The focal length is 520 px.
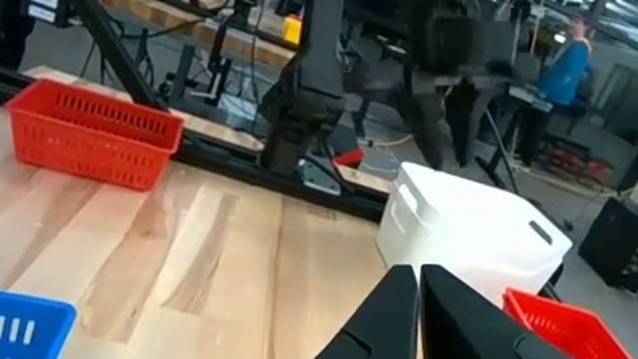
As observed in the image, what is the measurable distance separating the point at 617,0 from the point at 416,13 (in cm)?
476.7

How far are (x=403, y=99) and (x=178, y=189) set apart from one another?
0.943 ft

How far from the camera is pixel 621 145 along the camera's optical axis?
4.46 metres

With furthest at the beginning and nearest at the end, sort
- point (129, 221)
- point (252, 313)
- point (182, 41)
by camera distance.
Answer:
point (182, 41) → point (129, 221) → point (252, 313)

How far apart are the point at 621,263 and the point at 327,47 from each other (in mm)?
3202

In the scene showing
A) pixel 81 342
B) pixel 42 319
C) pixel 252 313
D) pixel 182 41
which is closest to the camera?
pixel 42 319

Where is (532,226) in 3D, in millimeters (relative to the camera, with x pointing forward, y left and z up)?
(647, -276, -60)

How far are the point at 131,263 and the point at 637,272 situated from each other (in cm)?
347.4

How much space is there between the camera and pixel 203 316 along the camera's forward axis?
0.42 m

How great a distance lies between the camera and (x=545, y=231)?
62.3 centimetres

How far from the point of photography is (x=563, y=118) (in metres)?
4.52

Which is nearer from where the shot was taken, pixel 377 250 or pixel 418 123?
pixel 418 123

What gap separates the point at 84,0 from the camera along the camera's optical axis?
0.61 meters

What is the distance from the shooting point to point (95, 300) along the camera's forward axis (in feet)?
1.30

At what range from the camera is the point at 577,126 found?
4.51m

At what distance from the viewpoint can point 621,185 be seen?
4.47 m

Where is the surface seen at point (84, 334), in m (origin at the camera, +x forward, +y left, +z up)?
(0.361, 0.154, -0.103)

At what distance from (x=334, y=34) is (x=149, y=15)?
1.16 meters

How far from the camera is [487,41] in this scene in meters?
0.43

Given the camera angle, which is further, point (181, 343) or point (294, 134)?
point (294, 134)

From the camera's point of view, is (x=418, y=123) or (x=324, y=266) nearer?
(x=418, y=123)

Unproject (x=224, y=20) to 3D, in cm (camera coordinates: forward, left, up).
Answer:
(168.6, 28.4, 49.2)

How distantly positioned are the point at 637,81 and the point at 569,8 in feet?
2.88
